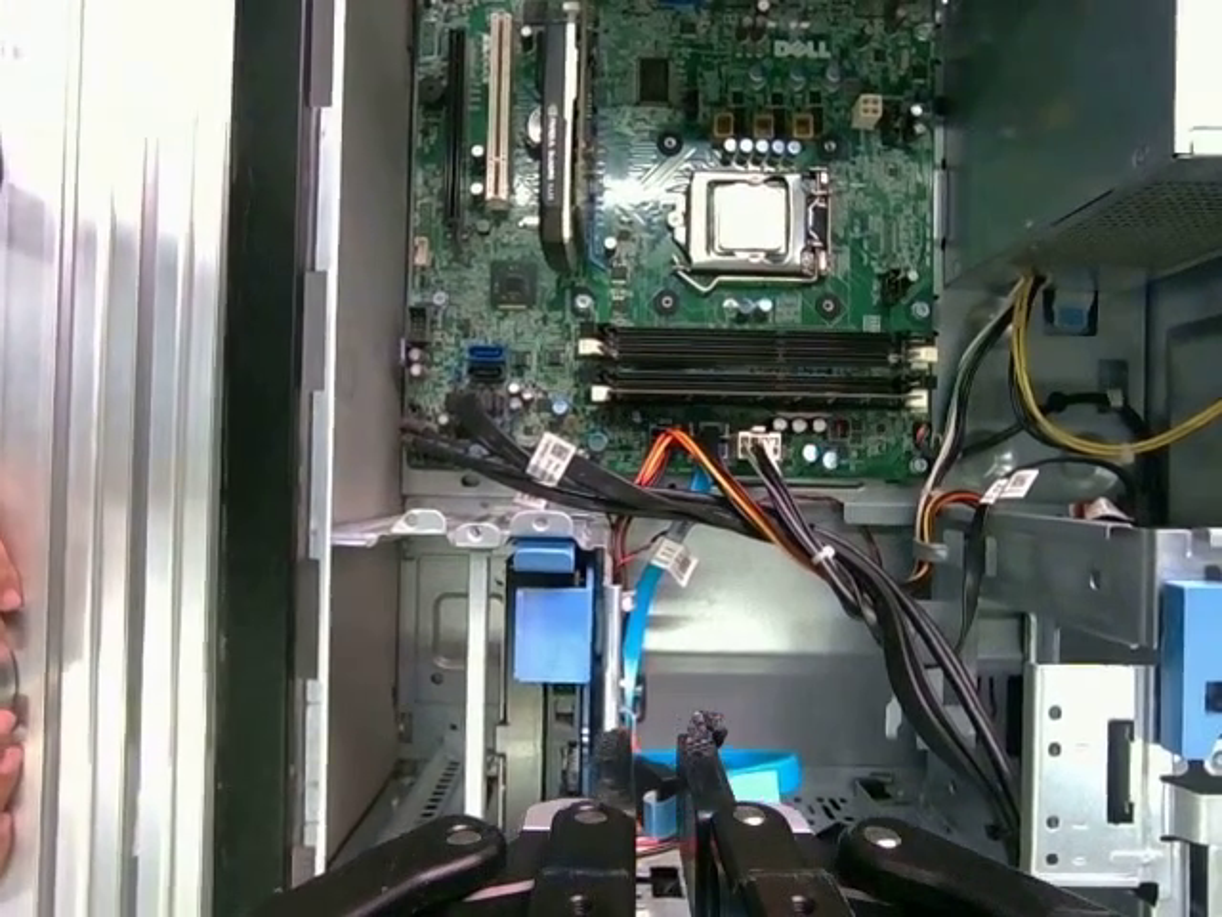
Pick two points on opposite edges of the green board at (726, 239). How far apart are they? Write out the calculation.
True span ≈ 24.2 cm
Edges: (413, 239), (932, 239)
Apparent span = 932 − 413 = 519 px
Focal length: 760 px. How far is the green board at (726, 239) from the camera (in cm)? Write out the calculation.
Distance = focal length × true span / apparent span = 760 × 24.2 / 519 = 35.4 cm
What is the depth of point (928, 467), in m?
0.350
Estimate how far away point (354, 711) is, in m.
0.289
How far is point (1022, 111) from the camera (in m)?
0.293
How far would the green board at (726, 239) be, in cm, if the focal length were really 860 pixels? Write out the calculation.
Distance = focal length × true span / apparent span = 860 × 24.2 / 519 = 40.1 cm
